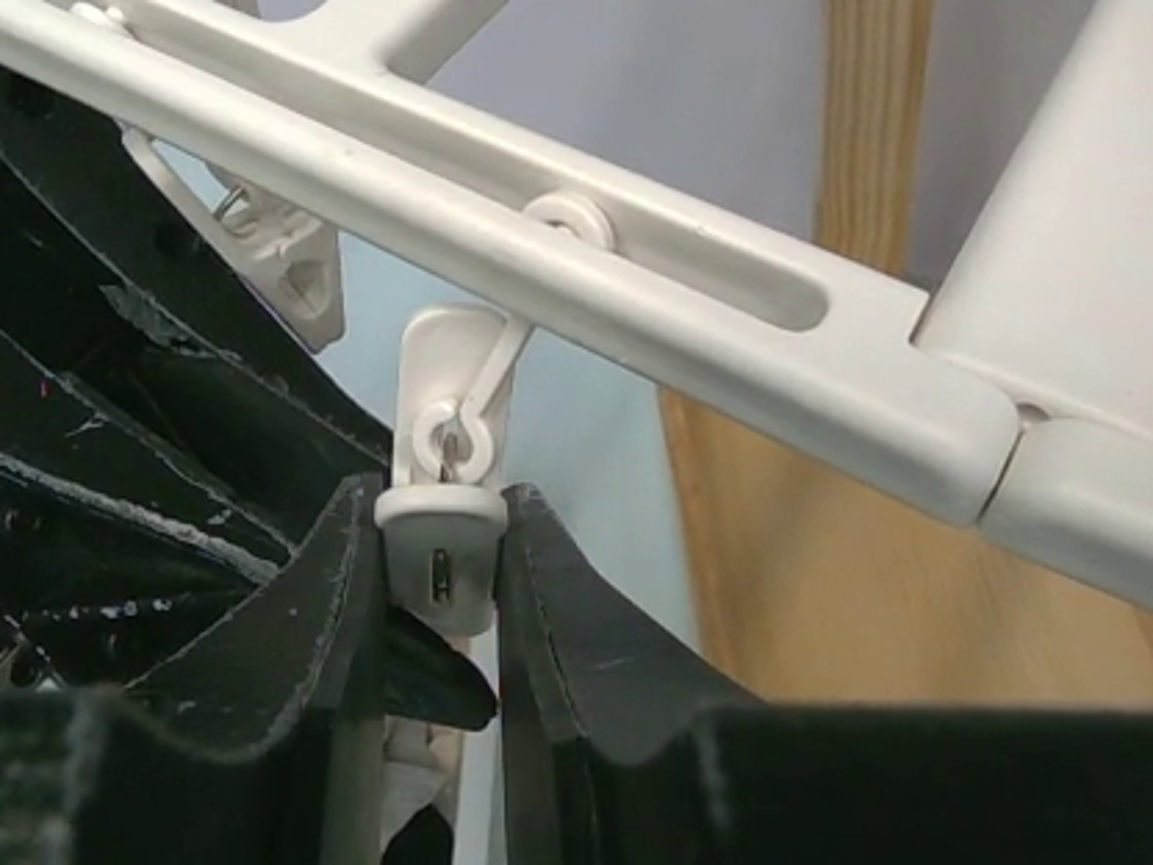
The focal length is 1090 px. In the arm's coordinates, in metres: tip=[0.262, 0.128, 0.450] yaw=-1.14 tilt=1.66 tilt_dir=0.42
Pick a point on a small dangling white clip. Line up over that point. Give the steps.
Small dangling white clip: pixel (450, 428)
Spot straight below the gripper: (446, 495)
Error right in the picture: about 0.004 m
Error up in the picture: about -0.005 m, after correcting for the viewing angle (in raw pixels, the point is above the landing spot)
Picture right, in the arm's axes = (cos(yaw), sin(yaw)) = (cos(-1.14), sin(-1.14)) = (0.418, -0.909)
Picture up, in the arm's axes = (-sin(yaw), cos(yaw)) = (0.909, 0.418)
Move = error right * picture right + error up * picture up = 0.004 * (0.418, -0.909) + (-0.005) * (0.909, 0.418) = (-0.003, -0.006) m
Target = tip + move = (0.262, 0.128) + (-0.003, -0.006) = (0.259, 0.122) m
Distance to move = sqrt((-0.003)^2 + (-0.006)^2) = 0.007 m
Lined up before moving (within 0.02 m)? 0.007 < 0.02, so yes
